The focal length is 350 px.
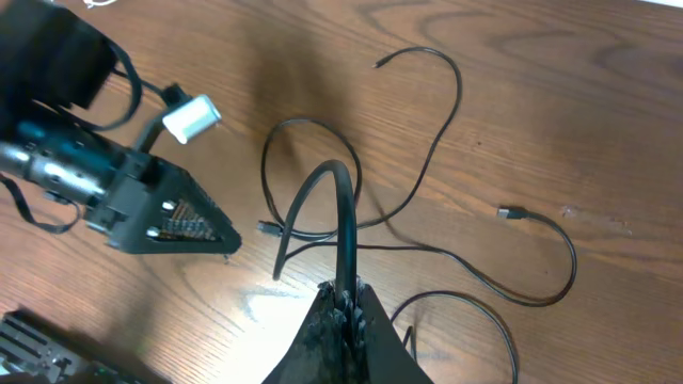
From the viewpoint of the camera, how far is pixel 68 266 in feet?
1.82

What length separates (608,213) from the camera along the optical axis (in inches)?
16.84

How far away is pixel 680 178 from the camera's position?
420 millimetres

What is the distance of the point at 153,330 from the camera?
51.3cm

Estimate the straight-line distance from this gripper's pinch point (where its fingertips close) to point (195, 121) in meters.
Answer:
0.24

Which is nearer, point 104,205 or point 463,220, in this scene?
point 104,205

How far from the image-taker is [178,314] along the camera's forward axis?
0.51 metres

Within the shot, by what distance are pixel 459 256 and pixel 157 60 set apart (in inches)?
22.65

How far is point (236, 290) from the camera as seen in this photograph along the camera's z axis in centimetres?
49.9

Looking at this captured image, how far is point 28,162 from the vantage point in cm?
24.8

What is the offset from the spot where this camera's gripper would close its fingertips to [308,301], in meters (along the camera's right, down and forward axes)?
(-0.040, 0.119, 0.384)

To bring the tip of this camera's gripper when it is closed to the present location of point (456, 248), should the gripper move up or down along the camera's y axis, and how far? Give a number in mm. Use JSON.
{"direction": "down", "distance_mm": 41}

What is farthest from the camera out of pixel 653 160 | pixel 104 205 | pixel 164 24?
pixel 164 24

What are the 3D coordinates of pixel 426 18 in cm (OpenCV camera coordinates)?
(13.1, -25.5, 51.1)

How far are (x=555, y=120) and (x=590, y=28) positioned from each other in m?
0.14

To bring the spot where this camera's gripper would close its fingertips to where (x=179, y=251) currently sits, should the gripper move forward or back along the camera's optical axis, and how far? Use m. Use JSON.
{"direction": "forward", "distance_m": 0.162}

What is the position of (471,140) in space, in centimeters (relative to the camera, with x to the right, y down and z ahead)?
(18.2, -6.8, 47.2)

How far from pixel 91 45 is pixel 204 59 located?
32.8 cm

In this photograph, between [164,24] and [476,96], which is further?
[164,24]

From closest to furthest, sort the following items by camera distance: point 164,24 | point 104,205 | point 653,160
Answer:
point 104,205 → point 653,160 → point 164,24

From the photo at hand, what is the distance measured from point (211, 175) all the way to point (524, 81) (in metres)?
0.47

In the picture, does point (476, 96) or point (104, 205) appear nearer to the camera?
point (104, 205)

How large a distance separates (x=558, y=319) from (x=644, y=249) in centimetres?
13.3

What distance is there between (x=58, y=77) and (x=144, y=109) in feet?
1.14

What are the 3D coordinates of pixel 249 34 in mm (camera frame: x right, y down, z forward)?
(-145, -253, 562)

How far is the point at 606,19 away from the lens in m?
0.46

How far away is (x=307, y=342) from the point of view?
63 millimetres
